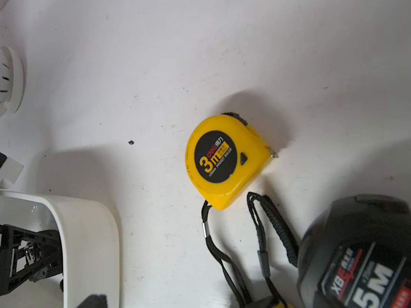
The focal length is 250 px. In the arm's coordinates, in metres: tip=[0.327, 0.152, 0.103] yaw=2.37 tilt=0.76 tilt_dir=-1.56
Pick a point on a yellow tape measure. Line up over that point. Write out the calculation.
Yellow tape measure: at (217, 162)
Where the gripper would land: (283, 250)
Offset right in the picture: about -0.039 m
Offset up in the picture: about 0.057 m
Picture right, in the arm's axes = (cos(yaw), sin(yaw)) = (cos(2.37), sin(2.37)) = (-0.717, 0.697)
Picture up, in the arm's axes = (-sin(yaw), cos(yaw)) = (-0.697, -0.717)
Move = offset right * picture right + offset up * picture up = -0.039 * (-0.717, 0.697) + 0.057 * (-0.697, -0.717) = (-0.012, -0.068) m
Goal = tip + move = (0.327, 0.152) + (-0.012, -0.068) = (0.315, 0.084) m
Length of the move = sqrt((-0.012)^2 + (-0.068)^2) = 0.069 m
Lined up before moving (within 0.02 m)? 0.069 >= 0.02, so no
